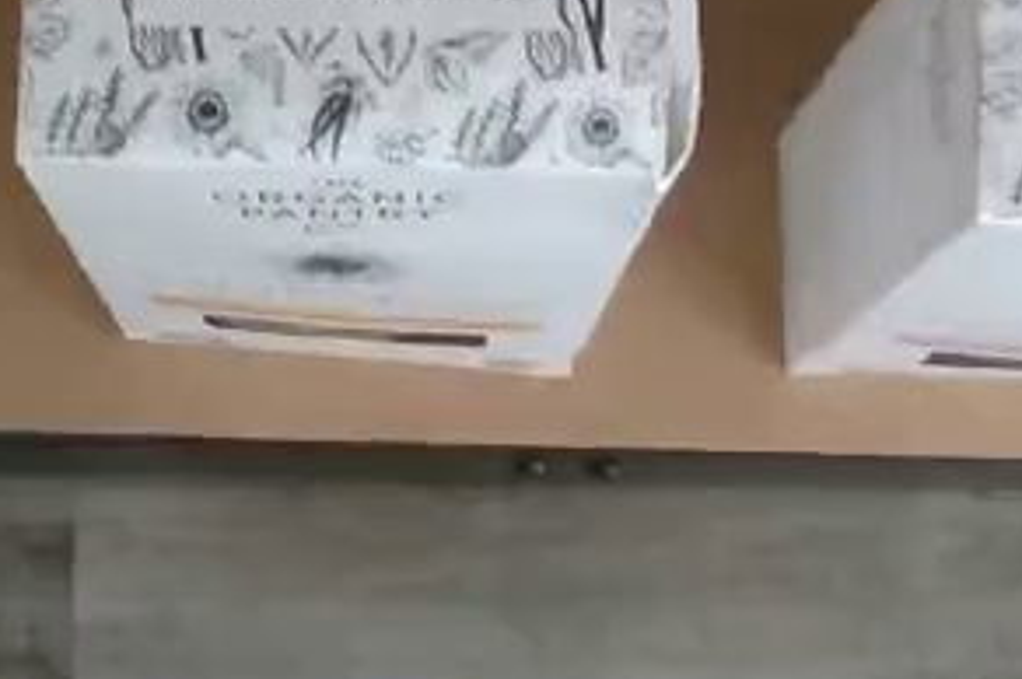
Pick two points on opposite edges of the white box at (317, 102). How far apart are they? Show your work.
True span ≈ 12.3 cm
Edge pixels: (21, 86), (695, 124)
Span in pixels = √((695 - 21)² + (124 - 86)²) = 675 px
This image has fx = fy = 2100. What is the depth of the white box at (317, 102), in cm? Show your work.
Distance = focal length × true span / span in pixels = 2100 × 12.3 / 675 = 38.3 cm
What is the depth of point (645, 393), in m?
0.56
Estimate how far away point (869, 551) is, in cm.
62.0
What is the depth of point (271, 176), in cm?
39.0
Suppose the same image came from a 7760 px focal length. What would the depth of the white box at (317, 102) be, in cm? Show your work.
Distance = focal length × true span / span in pixels = 7760 × 12.3 / 675 = 141.4 cm
